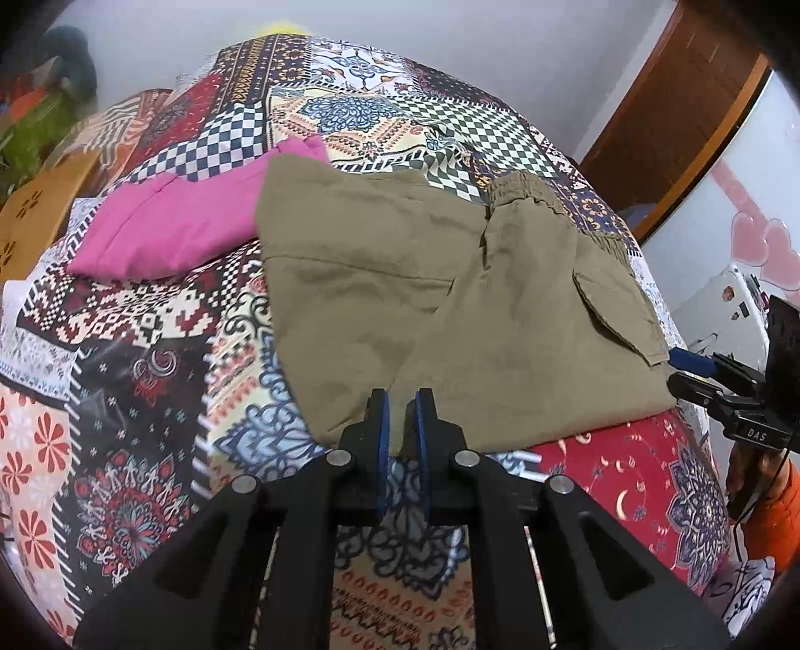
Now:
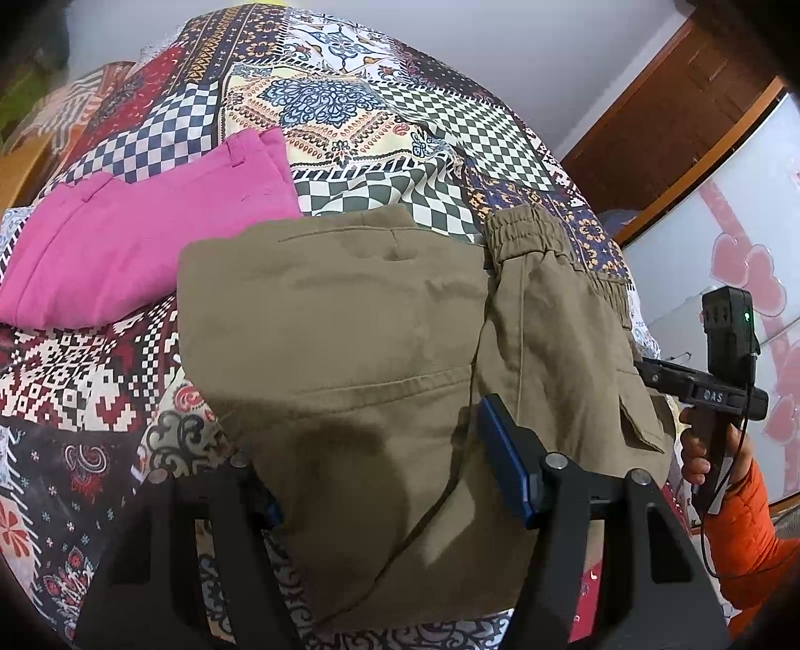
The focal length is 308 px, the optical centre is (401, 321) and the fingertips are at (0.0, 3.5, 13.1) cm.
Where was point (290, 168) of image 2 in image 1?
[331, 163]
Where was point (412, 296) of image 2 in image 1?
[417, 217]
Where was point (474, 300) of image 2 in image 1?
[469, 233]
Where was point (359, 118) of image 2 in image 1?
[382, 124]
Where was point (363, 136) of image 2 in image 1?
[387, 138]
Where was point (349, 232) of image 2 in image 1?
[376, 180]
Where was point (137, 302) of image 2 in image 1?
[213, 253]
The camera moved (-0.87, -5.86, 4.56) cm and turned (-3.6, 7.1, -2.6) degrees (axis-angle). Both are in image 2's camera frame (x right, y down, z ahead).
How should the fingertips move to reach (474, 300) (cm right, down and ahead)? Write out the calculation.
Same point in image 1: (469, 233)
Lens distortion: small
Corrected for the turn = (469, 233) rotated by (3.6, -7.1, 2.6) degrees = (435, 216)
Parallax in y = 216 - 300 = -84 px
Pixels from centre = 216 - 321 = -105 px
Depth = (focal length * move down - pixels from centre * move ahead) / parallax = (308 * (-5.86) - (-105) * 4.56) / (-84) = (-1804.88 - (-478.8)) / (-84) = -1326.08 / (-84) = 15.8 cm
Right of the camera = (x - centre x) * depth / focal length = (474 - 401) * 15.8 / 308 = 3.7 cm
Down from the camera = (y - centre y) * depth / focal length = (300 - 321) * 15.8 / 308 = -1.1 cm
Offset = (right, down, depth) - fingertips = (3.7, -1.1, 15.8) - (0.0, 3.5, 13.1) = (3.7, -4.6, 2.7) cm
Would closing now pinch that exact spot? no
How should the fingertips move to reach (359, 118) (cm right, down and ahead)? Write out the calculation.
Same point in image 1: (382, 124)
Lens distortion: too large to triangulate
Depth by eye ~ 22.7 cm
Right of the camera ~ -3.7 cm
Down from the camera ~ -17.9 cm
Offset = (right, down, depth) - fingertips = (-3.7, -17.9, 22.7) - (0.0, 3.5, 13.1) = (-3.7, -21.4, 9.6) cm
Would closing now pinch that exact spot? no
